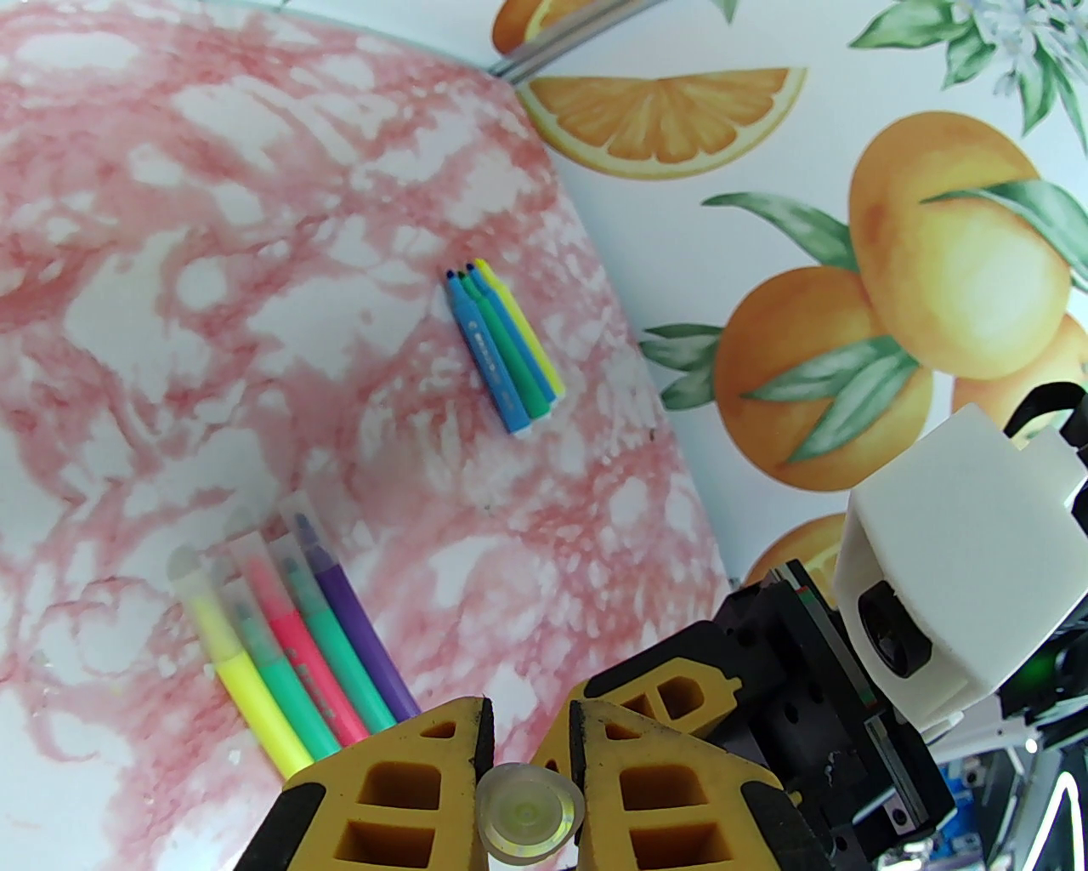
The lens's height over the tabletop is 223 mm.
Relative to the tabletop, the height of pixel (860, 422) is 211 mm.
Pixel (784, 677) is 186 mm above the tabletop.
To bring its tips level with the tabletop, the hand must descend 155 mm.
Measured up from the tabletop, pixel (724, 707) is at 174 mm.
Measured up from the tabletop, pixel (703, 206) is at 130 mm.
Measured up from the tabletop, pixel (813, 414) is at 158 mm.
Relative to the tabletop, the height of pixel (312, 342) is 0 mm.
